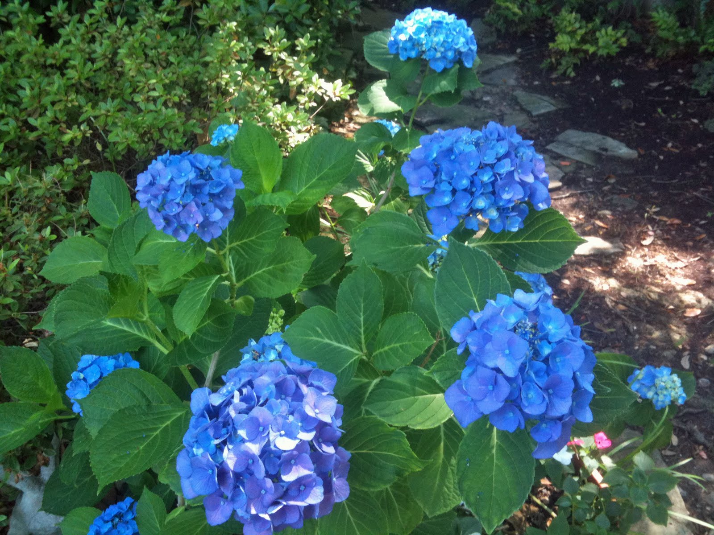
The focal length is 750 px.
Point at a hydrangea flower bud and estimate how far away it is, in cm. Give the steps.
Location: (524, 369)
Edge pixels: (487, 302), (566, 444)
Size in pixels = √((566 − 487)² + (444 − 302)²) = 162 px
Actual size ≈ 18.3 cm
Depth = focal length × actual size ÷ size in pixels = 750 × 18.3 ÷ 162 = 84.7 cm
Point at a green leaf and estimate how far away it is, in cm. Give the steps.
Location: (533, 243)
Edge pixels: (476, 246), (579, 236)
Size in pixels = √((579 − 476)² + (246 − 236)²) = 103 px
Actual size ≈ 14.4 cm
Depth = focal length × actual size ÷ size in pixels = 750 × 14.4 ÷ 103 = 104.9 cm
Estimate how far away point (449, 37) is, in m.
1.247
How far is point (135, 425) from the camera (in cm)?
97.7
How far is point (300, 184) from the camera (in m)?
1.104
